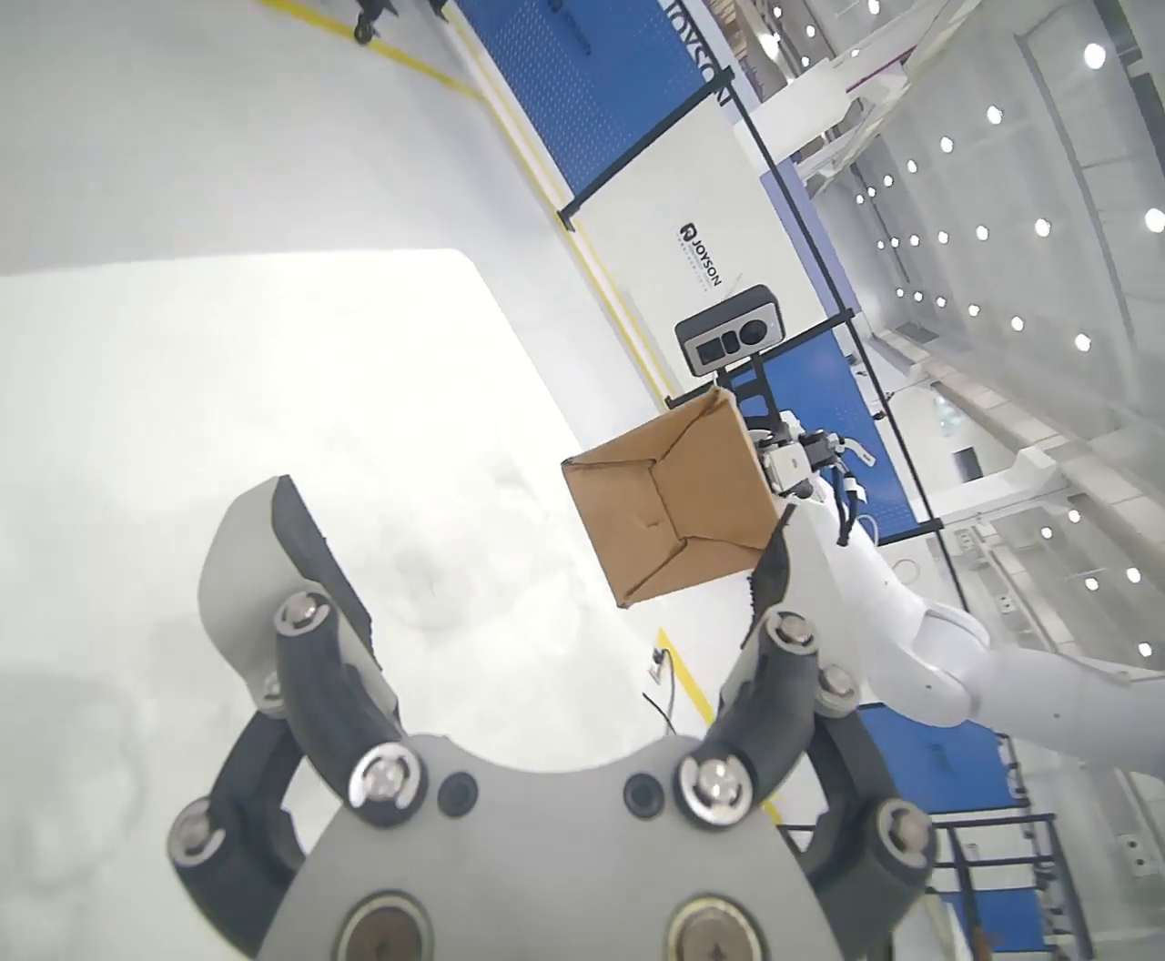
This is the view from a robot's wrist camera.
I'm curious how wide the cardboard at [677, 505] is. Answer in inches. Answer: Just about 3.3 in.
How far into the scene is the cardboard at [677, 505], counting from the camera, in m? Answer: 0.208 m.
